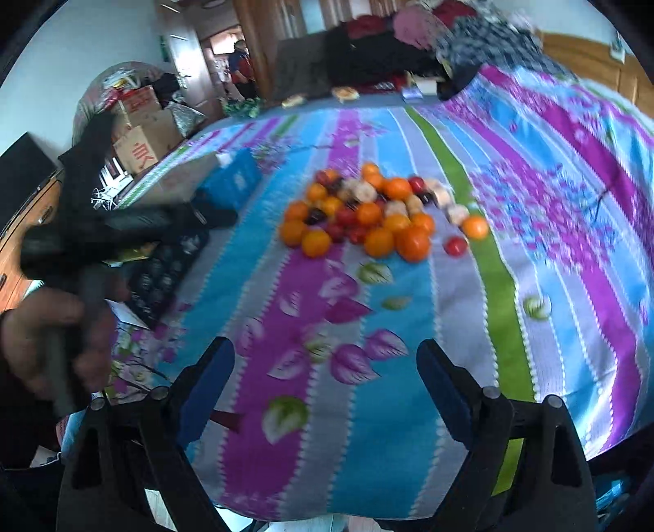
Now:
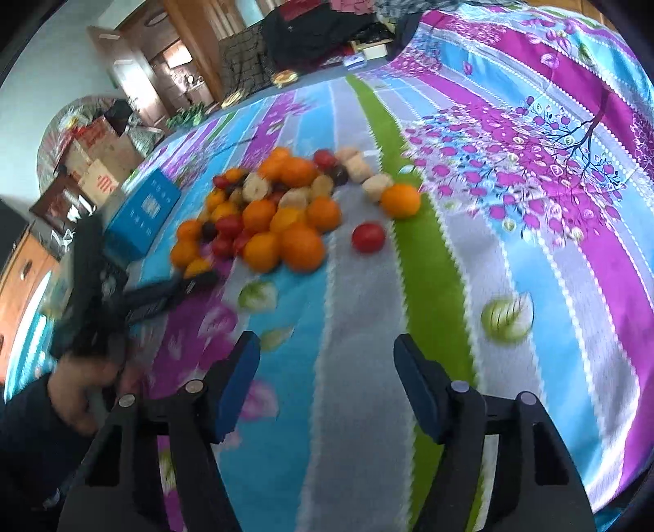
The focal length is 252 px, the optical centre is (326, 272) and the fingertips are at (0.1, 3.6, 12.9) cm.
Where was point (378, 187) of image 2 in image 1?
[459, 215]
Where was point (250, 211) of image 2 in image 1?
[364, 210]
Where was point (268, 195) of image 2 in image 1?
[375, 201]
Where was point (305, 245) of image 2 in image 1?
[416, 244]
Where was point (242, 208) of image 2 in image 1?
[352, 206]
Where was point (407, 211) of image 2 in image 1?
[480, 234]
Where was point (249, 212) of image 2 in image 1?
[363, 210]
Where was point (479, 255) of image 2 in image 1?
[522, 269]
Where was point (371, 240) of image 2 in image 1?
[459, 249]
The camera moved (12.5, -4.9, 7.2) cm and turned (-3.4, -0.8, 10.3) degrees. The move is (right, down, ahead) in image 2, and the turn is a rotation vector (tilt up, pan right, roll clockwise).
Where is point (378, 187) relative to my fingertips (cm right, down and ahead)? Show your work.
Match in image 1: (459, 215)
Lens distortion: too large to triangulate
Depth ≈ 23.9 cm
Right of the camera ≈ 5.2 cm
Down from the camera ≈ -8.5 cm
From the fingertips = (right, down, depth) − fingertips = (5.2, -8.5, 23.9) − (0.1, 3.6, 12.9) = (5.1, -12.1, 11.0) cm
Between the fingers? no
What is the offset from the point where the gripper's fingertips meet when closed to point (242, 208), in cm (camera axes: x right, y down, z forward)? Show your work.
Match in image 1: (352, 206)
Lens distortion: small
Corrected for the turn = (352, 206) rotated by (3.4, 0.8, -10.3) degrees = (342, 186)
Shift in x = 342 − 242 = 100 px
Pixels from centre = 342 − 326 = 16 px
Depth = (focal length × move right − pixels from centre × move ahead) / shift = (252 × 12.5 − 16 × 7.2) / 100 = (3150 − 115.2) / 100 = 3034.8 / 100 = 30.3 cm
Right of the camera ≈ -10.8 cm
Down from the camera ≈ -8.1 cm
From the fingertips = (right, down, depth) − fingertips = (-10.8, -8.1, 30.3) − (0.1, 3.6, 12.9) = (-10.9, -11.7, 17.4) cm
Between the fingers? no
